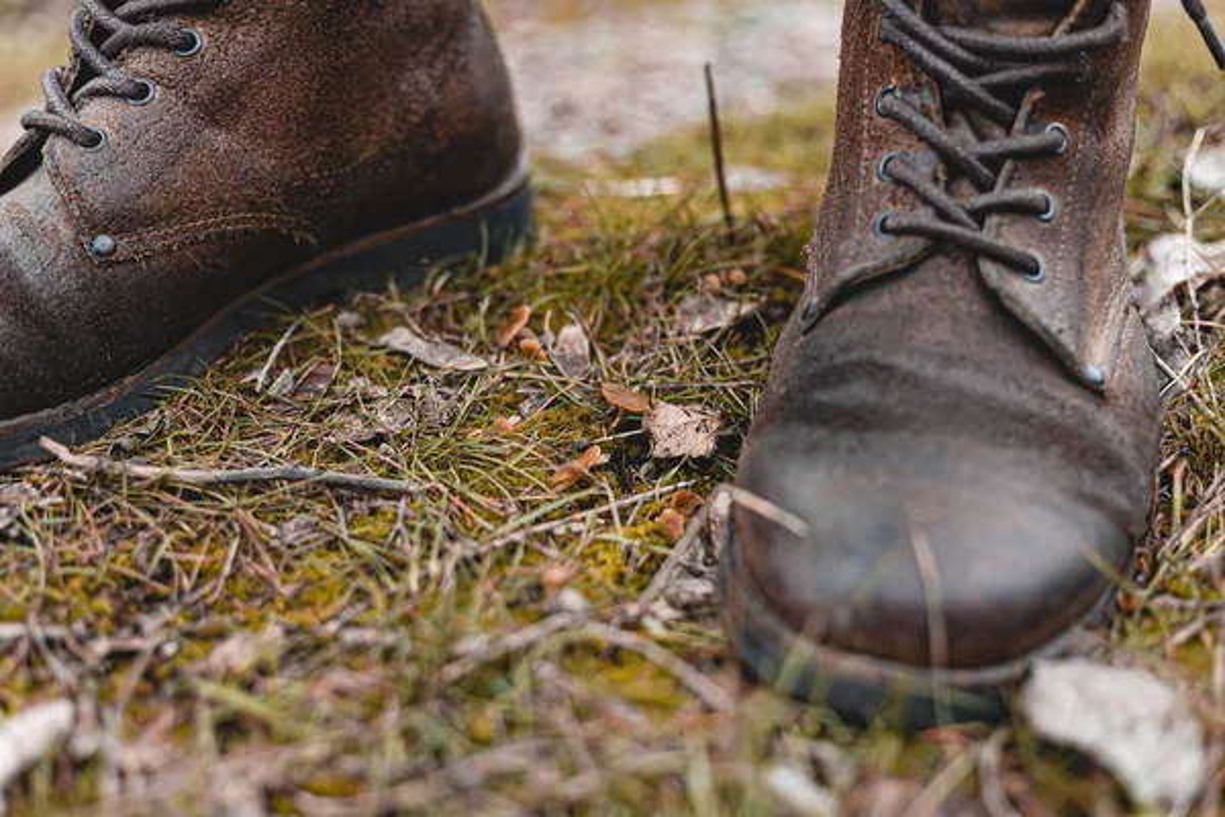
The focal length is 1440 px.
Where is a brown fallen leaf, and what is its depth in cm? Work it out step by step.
Location: (431, 352)
Endpoints: (380, 338), (488, 366)
Size in the image = √((488 - 380)² + (366 - 338)²) = 112 px
Real size ≈ 4.1 cm
Depth = focal length · real size / size in the image = 1440 · 4.1 / 112 = 52.7 cm
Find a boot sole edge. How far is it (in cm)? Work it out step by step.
Location: (874, 675)
Endpoints: (731, 642), (1099, 646)
Size in the image = √((1099 - 731)² + (646 - 642)²) = 368 px
Real size ≈ 8.9 cm
Depth = focal length · real size / size in the image = 1440 · 8.9 / 368 = 34.8 cm
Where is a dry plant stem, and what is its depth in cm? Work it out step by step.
Location: (231, 476)
Endpoints: (43, 444), (423, 489)
Size in the image = √((423 - 43)² + (489 - 444)²) = 383 px
Real size ≈ 11.6 cm
Depth = focal length · real size / size in the image = 1440 · 11.6 / 383 = 43.6 cm
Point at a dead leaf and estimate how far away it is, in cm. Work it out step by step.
Location: (1121, 726)
Endpoints: (1034, 675), (1205, 777)
Size in the image = √((1205 - 1034)² + (777 - 675)²) = 199 px
Real size ≈ 4.7 cm
Depth = focal length · real size / size in the image = 1440 · 4.7 / 199 = 34.0 cm
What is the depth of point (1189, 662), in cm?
36.4
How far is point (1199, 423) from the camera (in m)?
0.444
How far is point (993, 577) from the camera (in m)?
0.349
